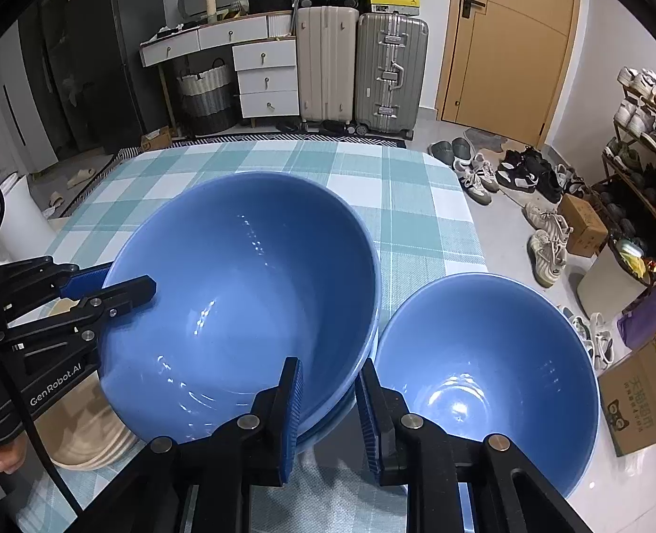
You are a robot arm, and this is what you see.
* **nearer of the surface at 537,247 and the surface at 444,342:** surface at 444,342
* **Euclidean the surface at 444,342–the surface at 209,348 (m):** 0.186
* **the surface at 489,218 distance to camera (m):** 1.206
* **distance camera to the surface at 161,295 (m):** 0.194
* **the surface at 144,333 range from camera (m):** 0.174
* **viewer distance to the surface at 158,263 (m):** 0.195
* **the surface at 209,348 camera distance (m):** 0.196
